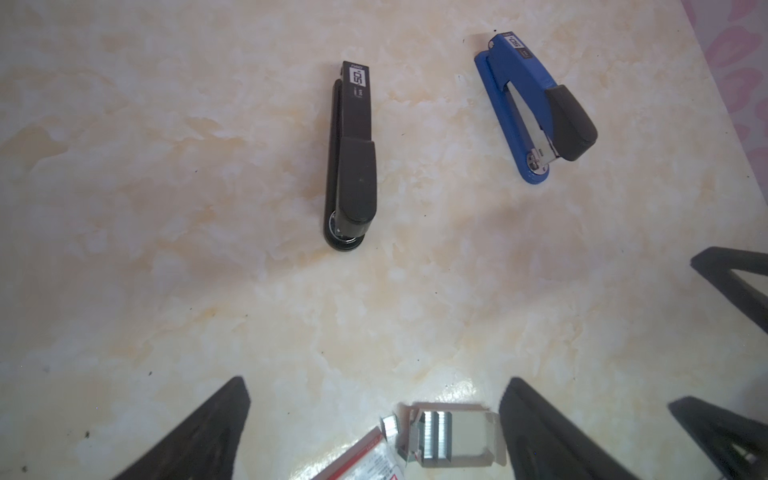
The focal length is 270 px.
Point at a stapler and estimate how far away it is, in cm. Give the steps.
Pixel: (548, 127)
Edges: (488, 44), (562, 157)
Span in the image = √((562 − 488)² + (157 − 44)²) = 135 px
Physical span ≈ 14.1 cm
Depth = focal length × physical span / span in the image = 270 × 14.1 / 135 = 28.2 cm
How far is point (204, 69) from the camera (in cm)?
23.5
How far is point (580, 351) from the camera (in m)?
0.284
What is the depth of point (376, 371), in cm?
23.0
